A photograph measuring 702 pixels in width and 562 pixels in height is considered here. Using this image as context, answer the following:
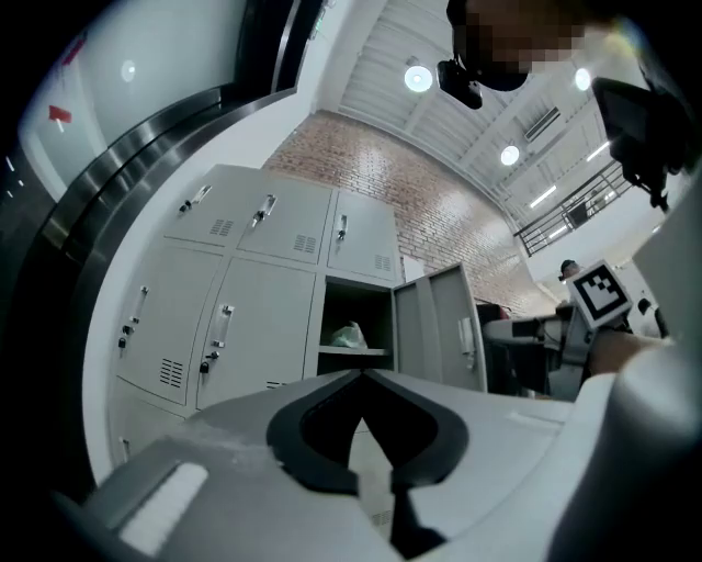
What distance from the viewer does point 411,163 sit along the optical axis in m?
2.239

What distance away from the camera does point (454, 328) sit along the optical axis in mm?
377

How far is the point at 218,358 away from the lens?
313mm

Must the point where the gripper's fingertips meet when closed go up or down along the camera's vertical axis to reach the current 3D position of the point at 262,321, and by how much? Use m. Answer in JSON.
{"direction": "down", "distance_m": 0.045}

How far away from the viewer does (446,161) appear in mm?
3052

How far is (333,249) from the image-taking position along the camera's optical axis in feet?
1.826

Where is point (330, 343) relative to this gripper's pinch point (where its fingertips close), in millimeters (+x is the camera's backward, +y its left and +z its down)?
(-456, 88, 161)

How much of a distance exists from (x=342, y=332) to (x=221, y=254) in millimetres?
459

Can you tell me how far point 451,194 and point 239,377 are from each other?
3.108m

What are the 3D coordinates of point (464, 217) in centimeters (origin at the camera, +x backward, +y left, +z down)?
(-203.4, -159.9, -93.7)

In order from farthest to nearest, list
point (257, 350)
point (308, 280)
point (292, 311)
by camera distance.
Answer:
1. point (308, 280)
2. point (292, 311)
3. point (257, 350)

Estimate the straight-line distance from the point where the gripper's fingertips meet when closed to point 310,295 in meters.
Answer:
0.378

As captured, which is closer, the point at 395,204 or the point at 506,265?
the point at 395,204

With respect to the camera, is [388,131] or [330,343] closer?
[330,343]

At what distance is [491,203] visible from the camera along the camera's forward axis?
10.720 ft

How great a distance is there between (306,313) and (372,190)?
1.476 meters

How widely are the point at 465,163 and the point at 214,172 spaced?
483.0 centimetres

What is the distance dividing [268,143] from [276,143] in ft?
0.915

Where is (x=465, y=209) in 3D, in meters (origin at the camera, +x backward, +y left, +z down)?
(-2.208, -1.780, -1.173)

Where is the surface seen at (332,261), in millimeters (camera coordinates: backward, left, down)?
(-536, 67, -69)

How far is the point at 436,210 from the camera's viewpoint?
1778mm

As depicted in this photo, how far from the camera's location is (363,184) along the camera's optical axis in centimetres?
148.4

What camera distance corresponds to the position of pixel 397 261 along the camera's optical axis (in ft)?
2.096

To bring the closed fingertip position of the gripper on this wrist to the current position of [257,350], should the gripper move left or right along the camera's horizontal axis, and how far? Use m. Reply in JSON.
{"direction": "left", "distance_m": 0.244}

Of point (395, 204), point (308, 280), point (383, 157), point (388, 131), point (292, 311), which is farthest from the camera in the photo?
point (388, 131)

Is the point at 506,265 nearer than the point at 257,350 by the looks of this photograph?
No

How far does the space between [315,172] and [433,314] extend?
154.1cm
